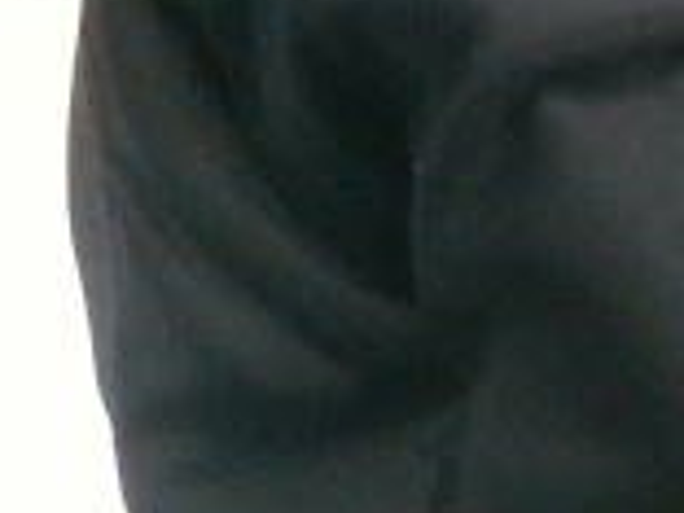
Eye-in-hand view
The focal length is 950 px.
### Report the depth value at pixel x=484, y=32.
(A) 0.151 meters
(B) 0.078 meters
B

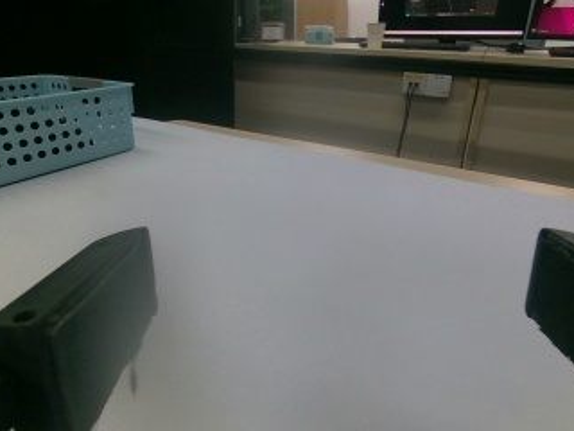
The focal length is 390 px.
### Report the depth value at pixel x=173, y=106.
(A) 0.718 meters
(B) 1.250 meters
B

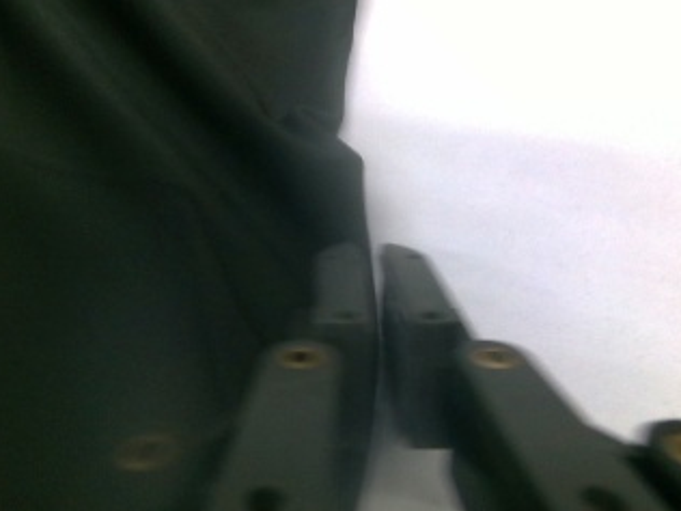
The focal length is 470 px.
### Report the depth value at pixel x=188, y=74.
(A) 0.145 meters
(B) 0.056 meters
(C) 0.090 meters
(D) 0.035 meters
A

